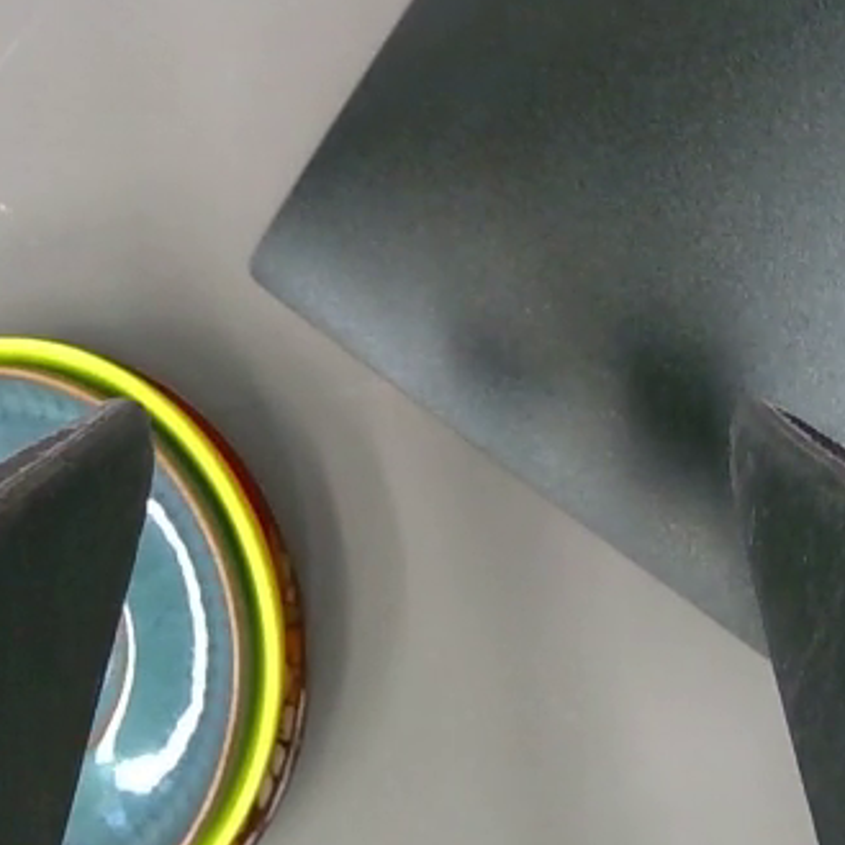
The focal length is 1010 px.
lateral gap from the gripper to the dark teal plate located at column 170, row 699 - 7 centimetres to the left.
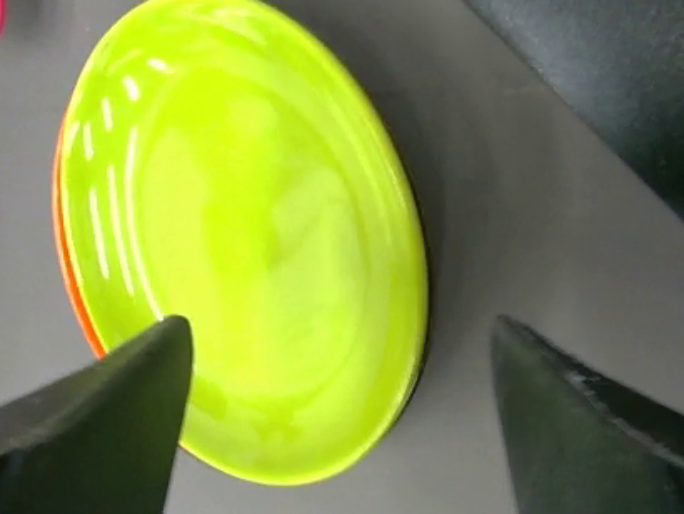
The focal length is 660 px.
lateral gap from the gripper to the lime green plate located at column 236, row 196 - 4 centimetres to the left.
